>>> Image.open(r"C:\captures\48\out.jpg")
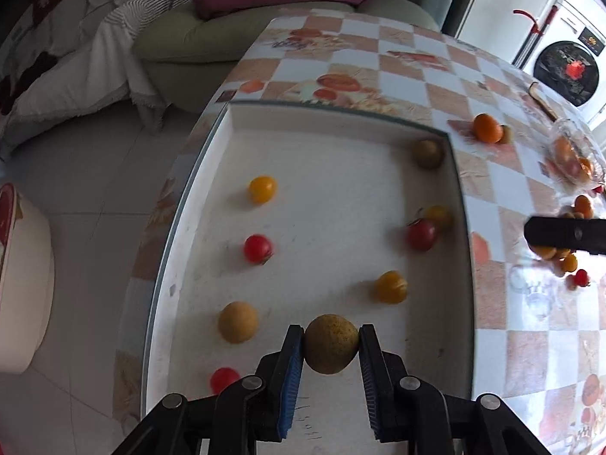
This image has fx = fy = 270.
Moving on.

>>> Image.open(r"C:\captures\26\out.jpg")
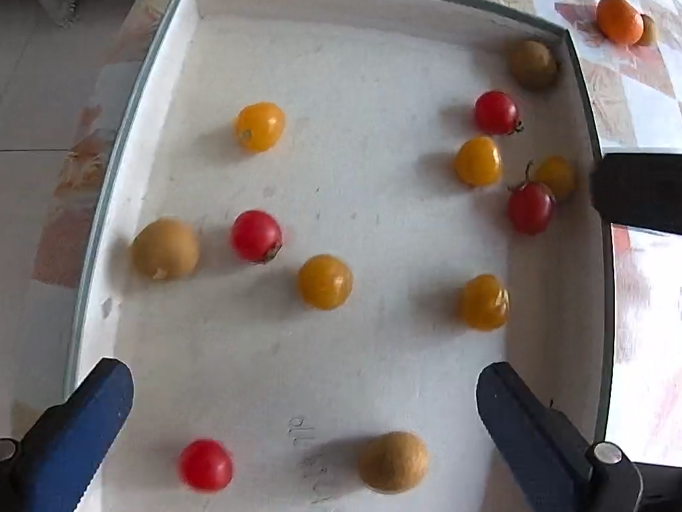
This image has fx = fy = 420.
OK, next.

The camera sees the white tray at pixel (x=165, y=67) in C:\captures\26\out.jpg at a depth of eighteen centimetres.
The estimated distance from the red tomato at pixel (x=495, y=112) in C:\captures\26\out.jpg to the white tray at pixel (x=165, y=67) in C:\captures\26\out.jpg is sixteen centimetres.
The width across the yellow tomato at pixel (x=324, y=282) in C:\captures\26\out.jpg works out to two centimetres.
